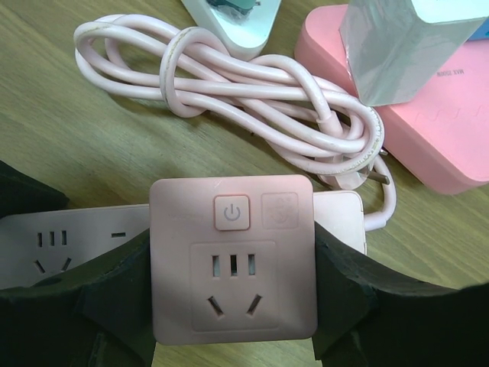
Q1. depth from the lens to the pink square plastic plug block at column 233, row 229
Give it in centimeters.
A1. 10.2 centimeters

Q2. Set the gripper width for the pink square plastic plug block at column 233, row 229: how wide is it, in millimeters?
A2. 55 millimeters

